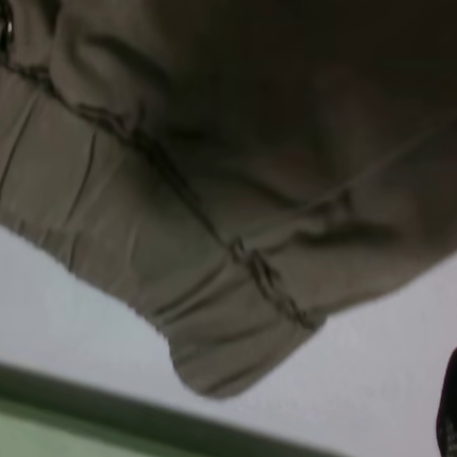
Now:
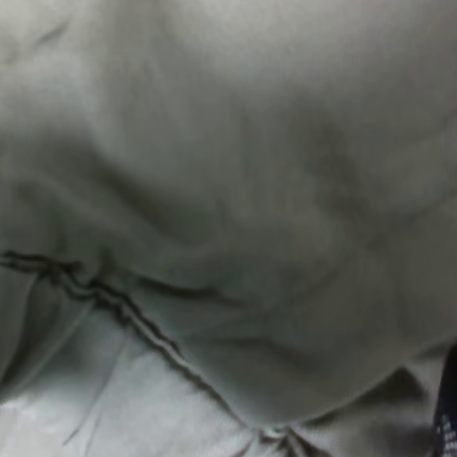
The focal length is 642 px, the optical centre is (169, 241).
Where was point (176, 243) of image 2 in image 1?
[211, 98]
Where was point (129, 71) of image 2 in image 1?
out of view
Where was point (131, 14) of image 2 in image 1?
out of view
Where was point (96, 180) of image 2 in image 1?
[153, 53]
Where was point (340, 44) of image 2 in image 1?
out of view
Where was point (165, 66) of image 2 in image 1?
out of view
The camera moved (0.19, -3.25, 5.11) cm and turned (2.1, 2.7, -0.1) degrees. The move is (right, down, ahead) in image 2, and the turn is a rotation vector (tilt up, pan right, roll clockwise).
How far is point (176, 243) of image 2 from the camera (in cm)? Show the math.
Same point in image 1: (211, 98)
Lens distortion: small
Corrected for the turn = (211, 98) rotated by (-2.1, -2.7, 0.1) degrees = (181, 123)
Shift in y = 123 − 243 = -120 px
Pixels from centre = 123 − 241 = -118 px
Depth = (focal length × move down − pixels from centre × move ahead) / shift = (642 × (-3.25) − (-118) × 5.11) / (-120) = (-2086.5 − (-602.98)) / (-120) = -1483.52 / (-120) = 12.4 cm
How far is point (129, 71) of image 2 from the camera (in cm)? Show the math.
Same point in image 1: out of view, so can't triangulate
Estimated depth ≈ 11.8 cm
